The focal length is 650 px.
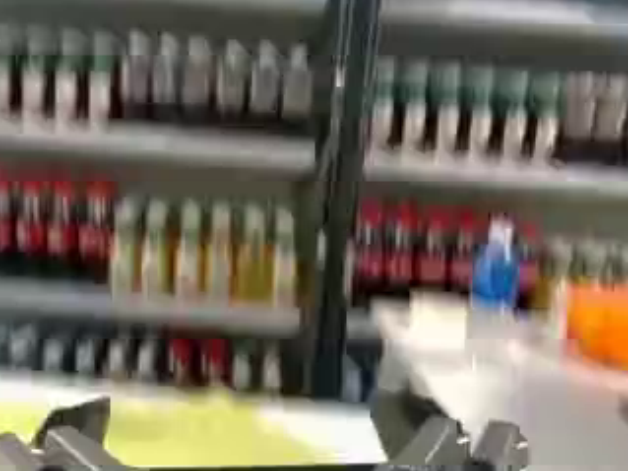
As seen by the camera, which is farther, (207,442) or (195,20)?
(195,20)

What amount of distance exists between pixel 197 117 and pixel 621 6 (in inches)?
35.64

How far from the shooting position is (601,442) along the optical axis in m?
0.532

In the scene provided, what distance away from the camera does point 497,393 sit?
590 mm

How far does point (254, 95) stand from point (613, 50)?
0.786 metres

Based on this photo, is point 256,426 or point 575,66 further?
point 575,66

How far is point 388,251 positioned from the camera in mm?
1273

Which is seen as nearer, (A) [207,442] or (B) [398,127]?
(A) [207,442]

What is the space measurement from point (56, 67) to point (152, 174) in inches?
11.81

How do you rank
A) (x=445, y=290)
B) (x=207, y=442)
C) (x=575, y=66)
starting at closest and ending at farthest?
(x=207, y=442) → (x=445, y=290) → (x=575, y=66)

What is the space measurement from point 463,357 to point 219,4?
0.951m

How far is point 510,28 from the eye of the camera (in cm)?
143.4

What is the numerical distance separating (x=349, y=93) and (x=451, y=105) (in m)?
0.245

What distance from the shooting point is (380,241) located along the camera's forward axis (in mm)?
1276

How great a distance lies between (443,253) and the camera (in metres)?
1.279

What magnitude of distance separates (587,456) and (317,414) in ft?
0.667

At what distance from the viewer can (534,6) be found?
4.596ft

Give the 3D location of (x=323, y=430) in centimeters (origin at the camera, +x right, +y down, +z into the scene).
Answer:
(0.6, 14.2, 47.2)

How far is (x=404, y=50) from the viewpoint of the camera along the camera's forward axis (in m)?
1.416

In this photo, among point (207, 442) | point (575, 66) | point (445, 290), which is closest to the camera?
point (207, 442)

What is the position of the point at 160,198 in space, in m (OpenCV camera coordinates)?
(-0.329, -0.080, 1.370)

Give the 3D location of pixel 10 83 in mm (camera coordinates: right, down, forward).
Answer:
(-627, -315, 1295)

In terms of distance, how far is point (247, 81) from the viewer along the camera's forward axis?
4.599 ft
